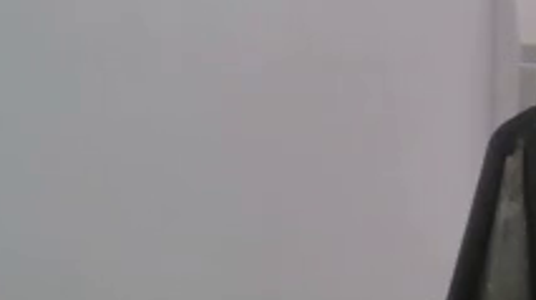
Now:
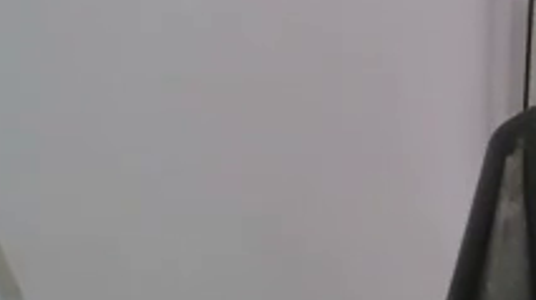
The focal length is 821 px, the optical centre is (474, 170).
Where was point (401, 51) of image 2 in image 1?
[397, 91]
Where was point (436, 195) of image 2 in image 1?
[436, 240]
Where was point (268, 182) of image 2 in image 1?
[255, 228]
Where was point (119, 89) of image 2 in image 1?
[94, 132]
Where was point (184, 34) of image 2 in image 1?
[163, 74]
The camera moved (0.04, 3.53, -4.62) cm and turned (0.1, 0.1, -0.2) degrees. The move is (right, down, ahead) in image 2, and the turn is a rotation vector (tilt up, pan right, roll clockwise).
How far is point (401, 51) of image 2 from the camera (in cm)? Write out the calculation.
In image 1: (397, 91)
Lens distortion: small
Corrected for the turn = (397, 91) rotated by (-0.1, -0.1, 0.2) degrees = (396, 92)
Parallax in y = 92 - 51 = 41 px
Pixels from centre = 92 - 170 = -78 px
Depth = (focal length * move down - pixels from centre * move ahead) / parallax = (821 * 3.53 - (-78) * (-4.62)) / 41 = (2898.13 - 360.36) / 41 = 2537.77 / 41 = 61.9 cm
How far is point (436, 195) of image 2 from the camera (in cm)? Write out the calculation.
In image 1: (436, 240)
Lens distortion: small
Corrected for the turn = (436, 240) rotated by (-0.1, -0.1, 0.2) degrees = (434, 241)
Parallax in y = 241 - 195 = 46 px
Pixels from centre = 241 - 170 = 71 px
Depth = (focal length * move down - pixels from centre * move ahead) / parallax = (821 * 3.53 - 71 * (-4.62)) / 46 = (2898.13 - (-328.02)) / 46 = 3226.15 / 46 = 70.1 cm
